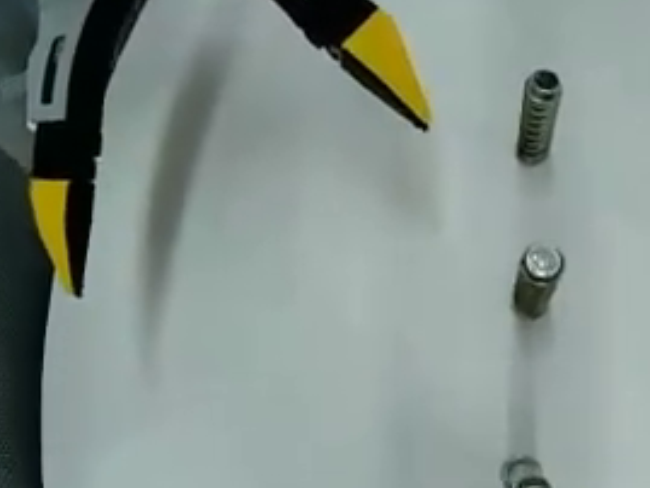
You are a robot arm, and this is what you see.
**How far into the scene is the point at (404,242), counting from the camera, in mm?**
232 millimeters

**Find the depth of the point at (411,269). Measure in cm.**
22.7 centimeters

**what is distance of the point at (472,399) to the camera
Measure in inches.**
7.8 inches

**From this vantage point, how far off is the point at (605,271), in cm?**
20.0 centimeters

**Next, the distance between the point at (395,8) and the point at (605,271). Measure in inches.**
7.9 inches

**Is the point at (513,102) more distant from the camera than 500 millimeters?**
no

